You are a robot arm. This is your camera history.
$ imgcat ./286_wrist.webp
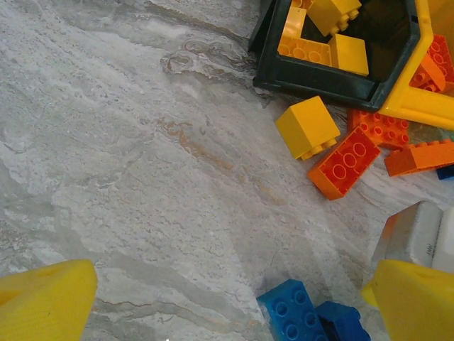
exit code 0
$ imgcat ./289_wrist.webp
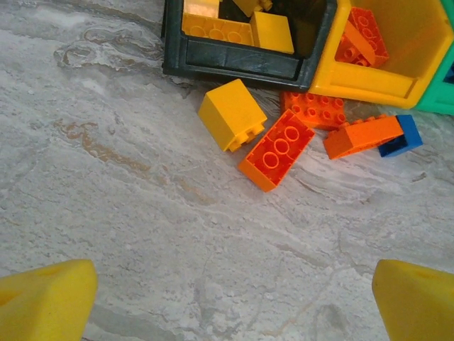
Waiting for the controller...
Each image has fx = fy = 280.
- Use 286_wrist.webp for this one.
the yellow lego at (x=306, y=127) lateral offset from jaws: 58mm right
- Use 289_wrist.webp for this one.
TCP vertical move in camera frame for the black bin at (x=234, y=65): up
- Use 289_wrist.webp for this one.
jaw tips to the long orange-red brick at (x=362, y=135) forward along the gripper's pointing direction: 157mm
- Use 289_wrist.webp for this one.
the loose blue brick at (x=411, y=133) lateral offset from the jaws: 163mm right
